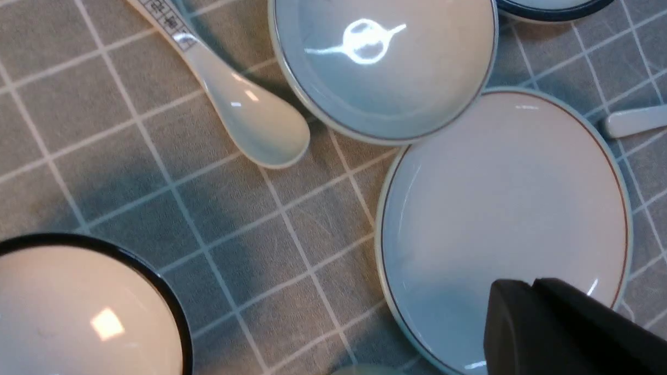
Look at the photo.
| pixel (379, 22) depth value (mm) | 300 |
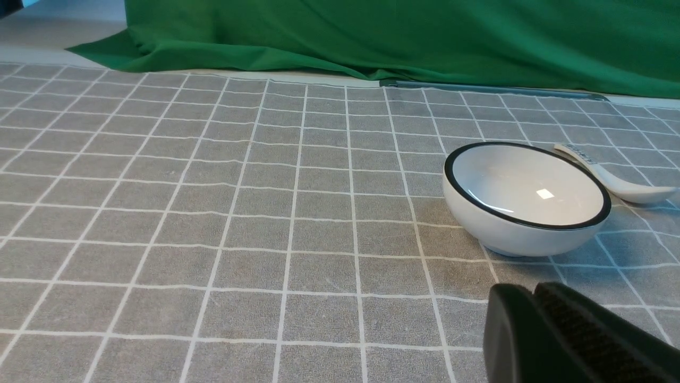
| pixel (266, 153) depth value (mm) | 452 |
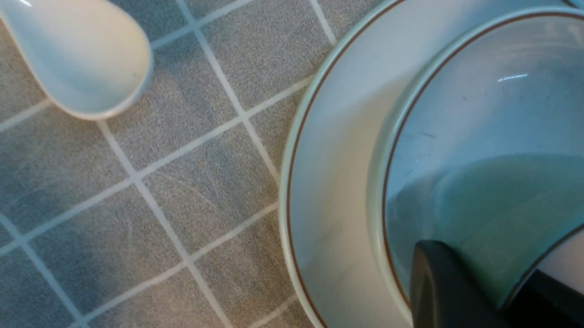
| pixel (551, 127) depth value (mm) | 175 |
